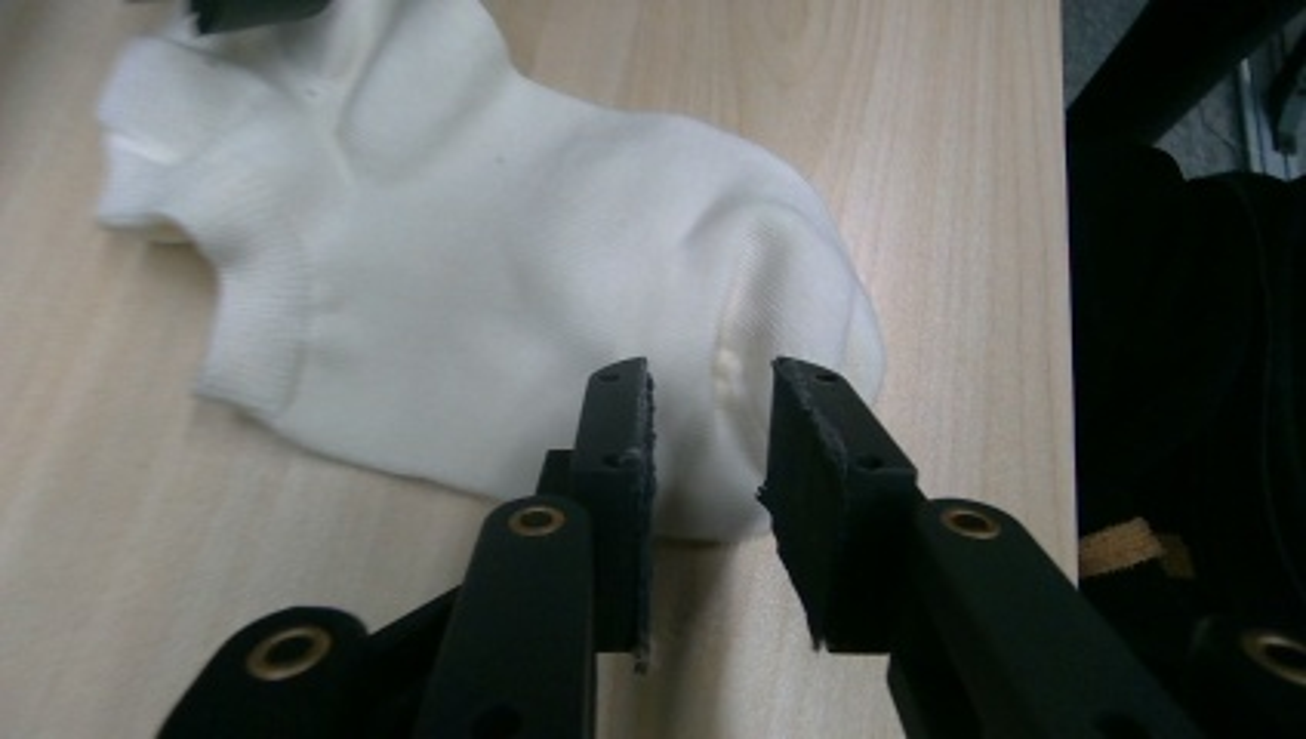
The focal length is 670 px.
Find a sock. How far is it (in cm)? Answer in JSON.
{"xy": [463, 278], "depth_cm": 13.0}
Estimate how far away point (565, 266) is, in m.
0.133
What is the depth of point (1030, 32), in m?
0.168
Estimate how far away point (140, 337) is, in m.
0.118
